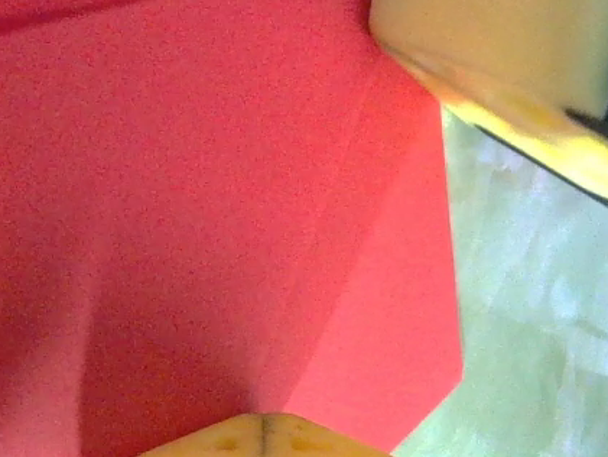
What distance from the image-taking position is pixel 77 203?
6.5cm

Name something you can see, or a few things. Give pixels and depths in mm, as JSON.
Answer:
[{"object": "creased paper", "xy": [155, 174], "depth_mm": 73}]

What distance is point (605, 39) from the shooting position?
0.072 meters

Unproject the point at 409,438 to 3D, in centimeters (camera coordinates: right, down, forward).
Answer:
(2.4, 4.8, 13.1)

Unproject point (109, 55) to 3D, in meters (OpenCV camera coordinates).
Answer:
(-0.023, -0.020, 0.065)

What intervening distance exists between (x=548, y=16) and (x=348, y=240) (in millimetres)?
46

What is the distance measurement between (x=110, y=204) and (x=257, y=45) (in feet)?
0.103

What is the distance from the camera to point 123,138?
0.069 metres

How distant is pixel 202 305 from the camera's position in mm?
82

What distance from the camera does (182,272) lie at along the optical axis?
0.078m

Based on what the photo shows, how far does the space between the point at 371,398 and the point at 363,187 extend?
0.144 ft

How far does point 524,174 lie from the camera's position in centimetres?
15.0

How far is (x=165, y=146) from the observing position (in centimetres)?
7.3

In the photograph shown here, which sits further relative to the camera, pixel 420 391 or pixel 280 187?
pixel 420 391

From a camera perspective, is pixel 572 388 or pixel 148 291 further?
pixel 572 388

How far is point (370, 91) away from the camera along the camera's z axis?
100mm

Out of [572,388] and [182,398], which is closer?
[182,398]

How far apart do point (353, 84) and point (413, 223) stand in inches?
1.32
